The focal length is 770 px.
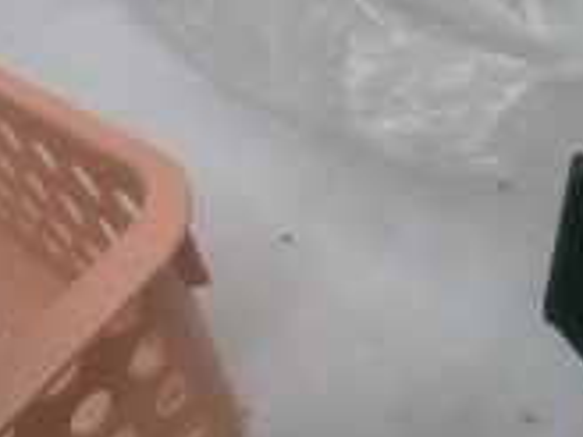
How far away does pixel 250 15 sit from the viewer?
12.25 inches

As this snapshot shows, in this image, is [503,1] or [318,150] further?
[503,1]

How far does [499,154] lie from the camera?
23.3 cm

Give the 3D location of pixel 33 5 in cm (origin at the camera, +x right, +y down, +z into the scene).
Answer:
(-12.2, -10.0, 35.9)

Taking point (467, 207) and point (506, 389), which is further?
point (467, 207)

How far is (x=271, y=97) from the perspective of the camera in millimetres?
274

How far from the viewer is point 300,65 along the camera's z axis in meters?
0.282

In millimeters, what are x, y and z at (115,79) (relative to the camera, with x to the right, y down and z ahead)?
(-70, -55, 302)

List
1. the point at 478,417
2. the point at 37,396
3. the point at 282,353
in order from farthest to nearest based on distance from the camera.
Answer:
the point at 282,353, the point at 478,417, the point at 37,396

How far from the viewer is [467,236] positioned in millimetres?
215

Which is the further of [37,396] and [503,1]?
[503,1]

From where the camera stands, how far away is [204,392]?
6.45 inches

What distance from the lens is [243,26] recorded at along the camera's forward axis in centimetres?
30.7

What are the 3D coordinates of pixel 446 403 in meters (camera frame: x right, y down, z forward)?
(0.036, 0.044, 0.183)

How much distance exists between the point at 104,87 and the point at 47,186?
131 mm

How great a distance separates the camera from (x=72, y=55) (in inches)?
12.65

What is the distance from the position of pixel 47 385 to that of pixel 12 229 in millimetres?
135

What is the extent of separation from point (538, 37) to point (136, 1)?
171 millimetres

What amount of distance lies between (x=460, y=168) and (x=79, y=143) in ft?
0.412

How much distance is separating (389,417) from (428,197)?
71 millimetres

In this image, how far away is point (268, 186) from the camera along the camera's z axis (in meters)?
0.244

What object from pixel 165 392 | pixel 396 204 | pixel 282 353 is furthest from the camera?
pixel 396 204

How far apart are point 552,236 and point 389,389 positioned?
6.2 cm
